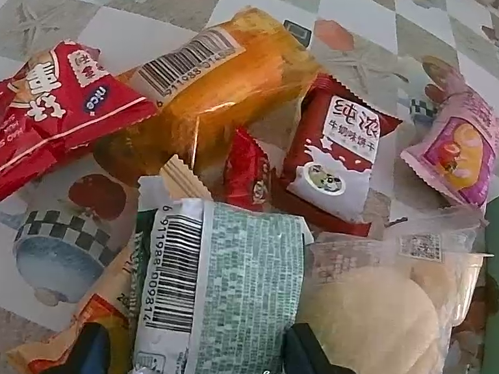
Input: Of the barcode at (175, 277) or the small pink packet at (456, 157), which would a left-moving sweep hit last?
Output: The barcode
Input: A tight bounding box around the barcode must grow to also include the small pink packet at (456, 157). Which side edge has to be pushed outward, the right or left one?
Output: Right
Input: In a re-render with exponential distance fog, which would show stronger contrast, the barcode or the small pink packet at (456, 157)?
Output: The barcode
